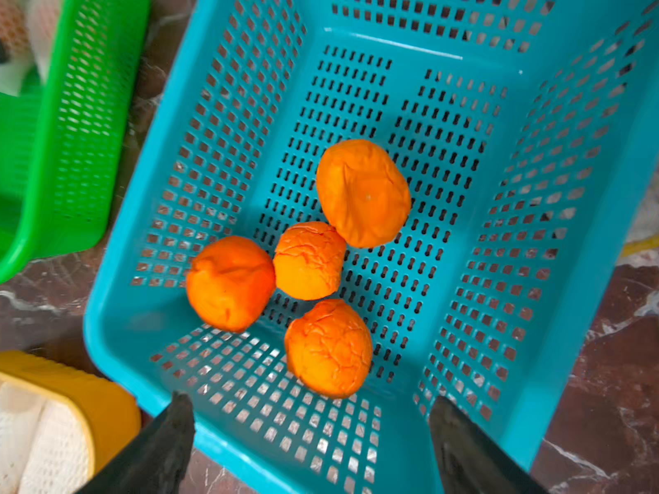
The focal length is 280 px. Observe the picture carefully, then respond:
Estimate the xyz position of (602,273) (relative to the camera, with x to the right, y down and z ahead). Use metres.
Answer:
(0.119, 0.011, 0.132)

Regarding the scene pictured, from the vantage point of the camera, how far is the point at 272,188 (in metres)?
0.27

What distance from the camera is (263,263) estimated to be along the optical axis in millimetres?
219

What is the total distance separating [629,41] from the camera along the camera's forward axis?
156 millimetres

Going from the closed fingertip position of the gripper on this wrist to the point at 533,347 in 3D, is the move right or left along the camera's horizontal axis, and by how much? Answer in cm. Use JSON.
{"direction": "right", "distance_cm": 10.3}

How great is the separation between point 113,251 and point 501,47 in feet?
1.06

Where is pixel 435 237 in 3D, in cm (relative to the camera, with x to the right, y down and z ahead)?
(9.0, -0.8, 24.9)

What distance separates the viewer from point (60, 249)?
0.849ft

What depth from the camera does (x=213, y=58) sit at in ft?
0.63

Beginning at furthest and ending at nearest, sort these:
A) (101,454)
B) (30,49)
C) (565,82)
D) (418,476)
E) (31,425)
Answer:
(30,49) > (31,425) > (101,454) > (565,82) > (418,476)

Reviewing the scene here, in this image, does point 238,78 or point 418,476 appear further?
point 238,78

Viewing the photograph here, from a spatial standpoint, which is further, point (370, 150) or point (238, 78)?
point (238, 78)

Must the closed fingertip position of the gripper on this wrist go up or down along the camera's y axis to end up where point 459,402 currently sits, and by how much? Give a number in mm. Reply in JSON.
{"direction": "down", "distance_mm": 36}

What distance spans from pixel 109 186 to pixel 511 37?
39.6 cm

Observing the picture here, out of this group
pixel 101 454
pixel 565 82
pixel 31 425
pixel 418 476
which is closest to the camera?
pixel 418 476

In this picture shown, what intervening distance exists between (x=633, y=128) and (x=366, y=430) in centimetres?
21.1

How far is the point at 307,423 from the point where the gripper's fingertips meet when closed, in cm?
11.0

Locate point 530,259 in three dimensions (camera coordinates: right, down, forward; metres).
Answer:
(0.111, 0.007, 0.165)

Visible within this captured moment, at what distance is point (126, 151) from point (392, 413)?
0.38m

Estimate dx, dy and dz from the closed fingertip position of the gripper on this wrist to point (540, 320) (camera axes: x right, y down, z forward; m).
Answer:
(0.107, -0.018, 0.047)

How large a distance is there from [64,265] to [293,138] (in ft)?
1.02

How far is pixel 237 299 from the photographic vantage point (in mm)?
200

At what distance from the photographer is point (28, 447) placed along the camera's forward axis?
0.25 meters

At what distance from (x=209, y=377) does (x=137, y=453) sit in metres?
0.13

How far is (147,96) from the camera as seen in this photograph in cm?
31.0

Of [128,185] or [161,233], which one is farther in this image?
[128,185]

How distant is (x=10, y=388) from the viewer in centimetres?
23.8
